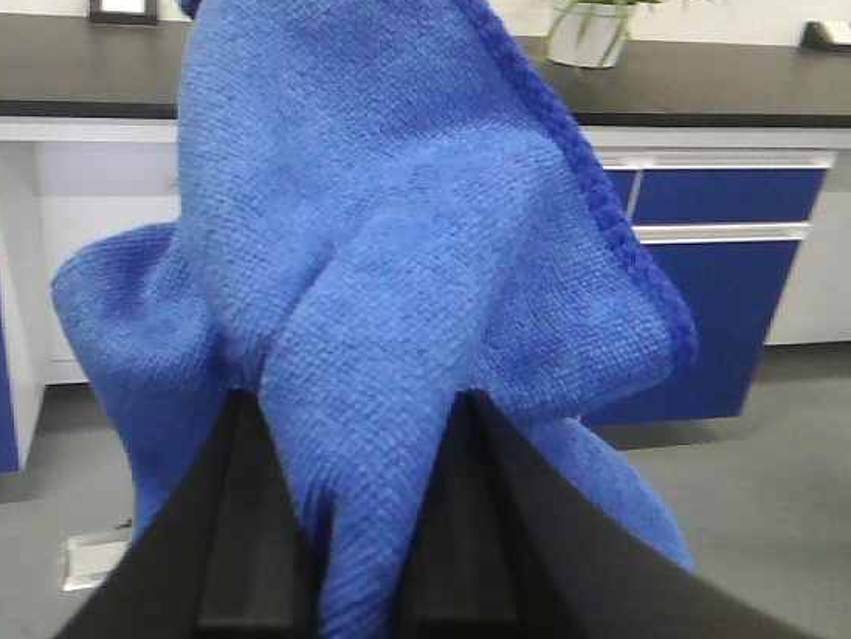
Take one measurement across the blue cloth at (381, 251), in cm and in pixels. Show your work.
Physical span ~ 9.7 cm
Endpoints: (62, 324), (619, 198)
Span in the image = sqrt((619 - 62)**2 + (324 - 198)**2) = 571 px
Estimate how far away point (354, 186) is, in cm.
12.2
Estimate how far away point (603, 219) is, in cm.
12.8
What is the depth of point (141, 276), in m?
0.14
